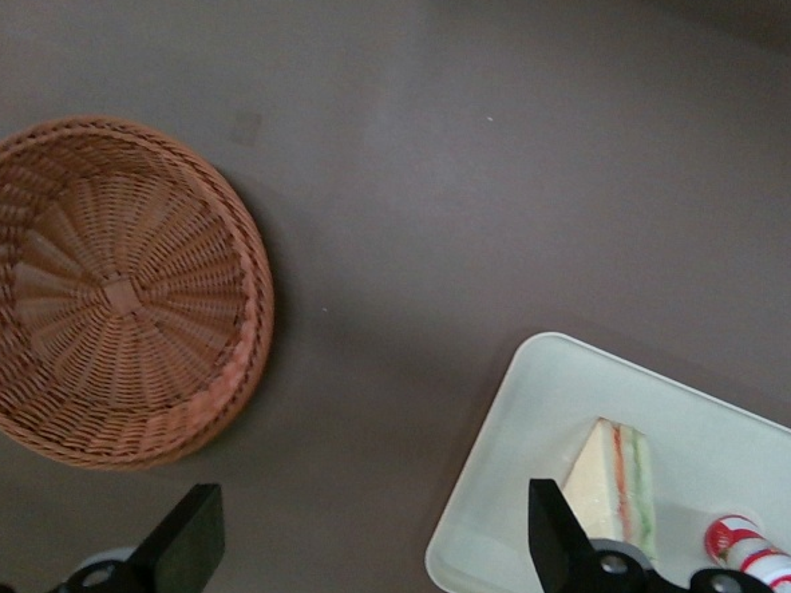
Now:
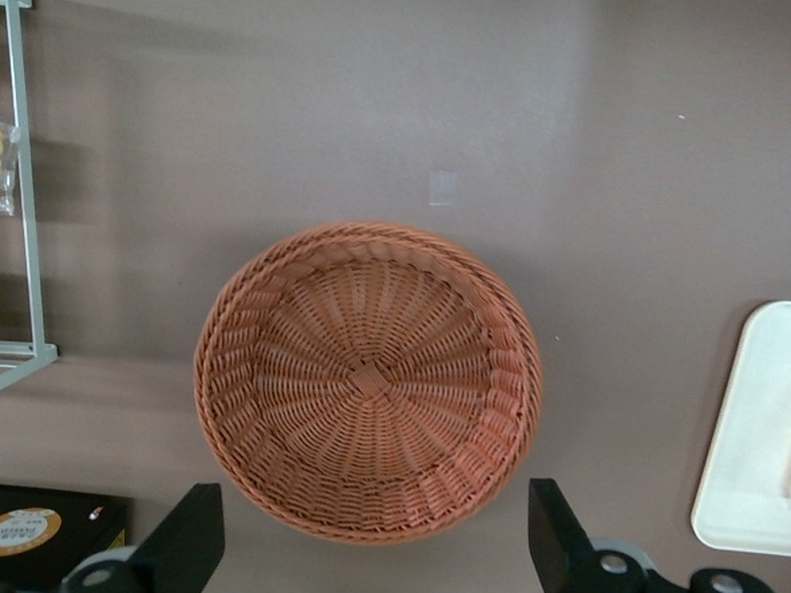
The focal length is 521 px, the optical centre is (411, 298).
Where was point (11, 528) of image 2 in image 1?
out of view
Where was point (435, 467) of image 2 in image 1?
[169, 408]
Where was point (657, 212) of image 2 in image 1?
[450, 207]
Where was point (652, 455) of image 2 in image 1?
[400, 467]
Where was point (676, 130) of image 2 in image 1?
[483, 131]
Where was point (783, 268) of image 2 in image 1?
[569, 301]
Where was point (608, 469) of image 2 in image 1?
[351, 468]
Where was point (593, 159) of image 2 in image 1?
[396, 138]
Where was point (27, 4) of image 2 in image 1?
out of view
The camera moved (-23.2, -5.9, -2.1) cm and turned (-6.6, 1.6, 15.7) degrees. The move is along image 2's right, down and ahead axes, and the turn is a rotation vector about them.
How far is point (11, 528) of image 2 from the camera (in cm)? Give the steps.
In image 1: out of view, so can't triangulate
Estimated depth: about 45.8 cm
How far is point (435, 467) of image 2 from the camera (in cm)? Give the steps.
In image 1: (169, 408)
Lens distortion: small
Corrected for the turn = (169, 408) rotated by (6.6, -1.6, -15.7) degrees = (188, 410)
Shift in x = 188 - 435 = -247 px
Pixels from centre = 188 - 411 = -223 px
Depth = (focal length * move right - pixels from centre * move ahead) / shift = (521 * (-23.2) - (-223) * (-2.1)) / (-247) = (-12087.2 - 468.3) / (-247) = -12555.5 / (-247) = 50.8 cm
